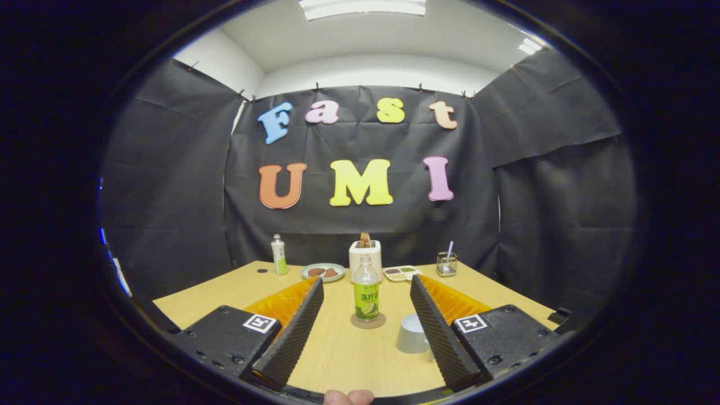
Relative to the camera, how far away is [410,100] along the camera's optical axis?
1.059 m

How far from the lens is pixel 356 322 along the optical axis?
38.9 centimetres

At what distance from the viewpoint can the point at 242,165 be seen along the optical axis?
3.163ft

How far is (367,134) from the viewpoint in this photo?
1.031 metres

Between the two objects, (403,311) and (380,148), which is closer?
(403,311)

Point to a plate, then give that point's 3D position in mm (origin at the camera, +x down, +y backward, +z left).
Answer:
[323,272], at (353, -778, 197)

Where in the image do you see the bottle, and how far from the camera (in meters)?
(366,292), 0.383 meters

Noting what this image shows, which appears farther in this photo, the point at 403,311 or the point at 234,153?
the point at 234,153

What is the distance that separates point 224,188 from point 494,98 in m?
2.022

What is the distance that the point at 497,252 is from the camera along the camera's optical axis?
0.942 metres

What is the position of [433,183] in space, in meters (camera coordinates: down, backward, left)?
(-0.152, -0.996, -0.395)

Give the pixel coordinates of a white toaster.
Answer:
(355,260)

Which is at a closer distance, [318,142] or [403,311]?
[403,311]

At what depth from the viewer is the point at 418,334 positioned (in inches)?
9.14

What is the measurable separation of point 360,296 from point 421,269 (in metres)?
0.488

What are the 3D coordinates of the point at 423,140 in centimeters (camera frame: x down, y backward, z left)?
(-47.5, -102.3, -36.2)

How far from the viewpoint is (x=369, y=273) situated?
40.8 centimetres

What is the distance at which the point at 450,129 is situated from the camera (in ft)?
3.384

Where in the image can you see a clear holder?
(446, 263)

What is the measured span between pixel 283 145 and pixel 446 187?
3.466 ft

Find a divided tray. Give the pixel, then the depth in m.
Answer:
[401, 273], 0.725 m

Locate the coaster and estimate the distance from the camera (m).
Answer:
[370,323], 0.378 m

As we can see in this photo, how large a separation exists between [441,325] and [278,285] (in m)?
0.724
